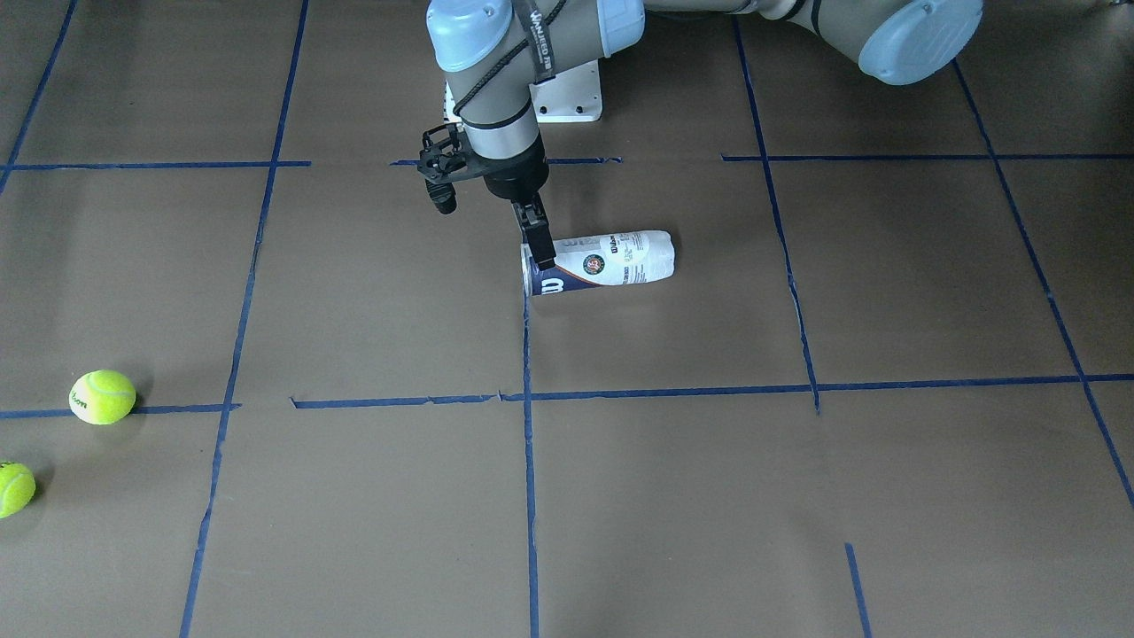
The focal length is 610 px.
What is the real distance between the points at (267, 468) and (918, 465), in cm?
85.3
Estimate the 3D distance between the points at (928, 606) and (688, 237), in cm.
58.2
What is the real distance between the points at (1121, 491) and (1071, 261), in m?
0.360
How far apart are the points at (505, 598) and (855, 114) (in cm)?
96.2
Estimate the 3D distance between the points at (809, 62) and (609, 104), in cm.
39.0
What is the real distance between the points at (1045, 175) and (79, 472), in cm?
150.8
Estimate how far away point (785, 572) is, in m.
0.752
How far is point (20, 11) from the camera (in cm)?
106.8
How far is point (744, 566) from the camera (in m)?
0.757
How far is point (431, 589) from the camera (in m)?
0.732
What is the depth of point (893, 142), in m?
1.054
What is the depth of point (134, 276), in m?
0.881
